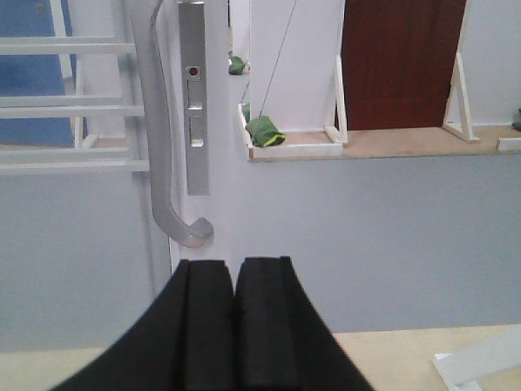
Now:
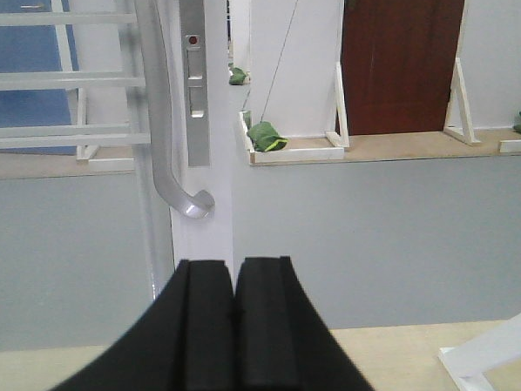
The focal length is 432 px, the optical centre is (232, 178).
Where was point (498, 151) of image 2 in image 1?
[497, 149]
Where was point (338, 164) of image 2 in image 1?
[336, 160]
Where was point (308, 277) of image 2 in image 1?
[305, 277]
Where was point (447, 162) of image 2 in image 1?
[445, 159]
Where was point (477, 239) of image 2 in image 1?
[473, 241]
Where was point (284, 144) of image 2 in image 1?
[283, 139]
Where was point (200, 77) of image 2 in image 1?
[200, 107]
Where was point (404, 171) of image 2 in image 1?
[402, 168]
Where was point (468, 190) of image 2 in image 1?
[465, 189]
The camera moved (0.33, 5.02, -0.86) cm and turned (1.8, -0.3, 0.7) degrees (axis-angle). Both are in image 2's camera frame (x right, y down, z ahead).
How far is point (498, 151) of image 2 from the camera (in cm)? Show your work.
In image 1: (497, 149)
Lens distortion: small
With the camera's turn undone = (497, 149) rotated by (-1.8, 0.3, -0.7) degrees = (499, 159)
Shift in y = 159 − 151 = 8 px, too small to triangulate
Depth ≈ 276.3 cm
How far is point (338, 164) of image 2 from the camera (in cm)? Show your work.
In image 1: (336, 160)
Lens distortion: small
With the camera's turn undone = (336, 160) rotated by (-1.8, 0.3, -0.7) degrees = (338, 172)
Shift in y = 172 − 164 = 8 px, too small to triangulate
Depth ≈ 271.0 cm
